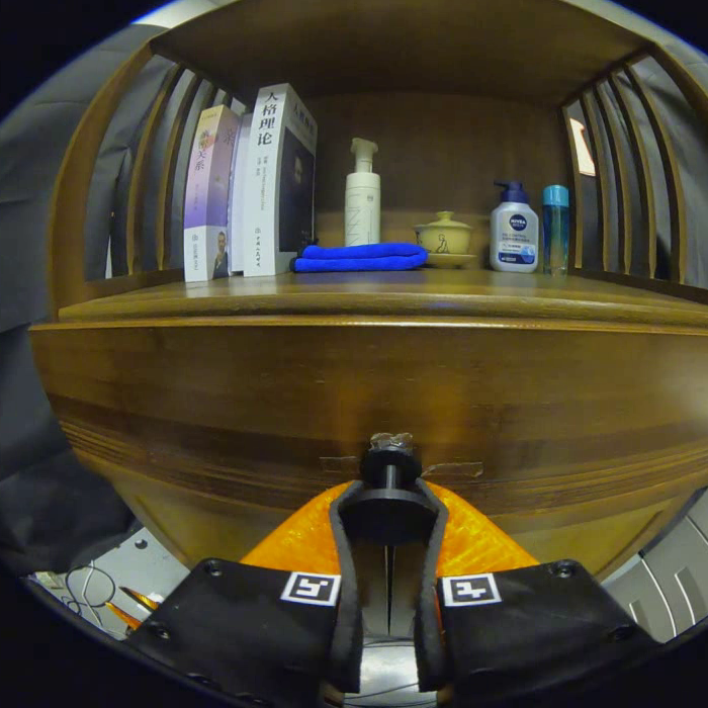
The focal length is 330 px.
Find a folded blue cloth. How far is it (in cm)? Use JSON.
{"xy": [361, 257], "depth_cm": 33.0}
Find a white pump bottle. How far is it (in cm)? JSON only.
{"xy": [362, 194], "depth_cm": 35.4}
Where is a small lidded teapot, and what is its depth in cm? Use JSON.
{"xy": [444, 238], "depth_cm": 37.9}
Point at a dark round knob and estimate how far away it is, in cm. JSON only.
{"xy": [390, 470], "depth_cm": 14.5}
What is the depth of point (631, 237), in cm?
29.9
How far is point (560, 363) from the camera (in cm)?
14.7
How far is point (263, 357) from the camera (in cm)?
15.1
